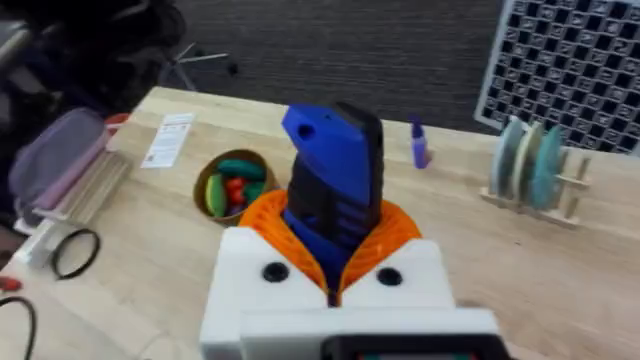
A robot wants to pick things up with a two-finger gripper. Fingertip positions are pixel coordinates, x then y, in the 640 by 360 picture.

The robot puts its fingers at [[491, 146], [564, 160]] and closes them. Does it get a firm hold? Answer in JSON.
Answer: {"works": true}

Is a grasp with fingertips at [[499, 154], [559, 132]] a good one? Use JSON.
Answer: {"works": false, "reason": "finger_hits_object"}

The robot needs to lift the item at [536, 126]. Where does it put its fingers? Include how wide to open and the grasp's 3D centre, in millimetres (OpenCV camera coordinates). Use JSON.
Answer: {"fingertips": [[494, 144], [563, 162]], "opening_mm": 85, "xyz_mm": [271, -29, 488]}

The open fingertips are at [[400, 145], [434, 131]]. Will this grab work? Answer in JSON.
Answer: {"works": true}

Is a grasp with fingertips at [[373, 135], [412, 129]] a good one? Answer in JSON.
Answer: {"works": false, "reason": "finger_hits_object"}

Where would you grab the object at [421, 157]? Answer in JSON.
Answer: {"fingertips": [[405, 140], [430, 134]]}

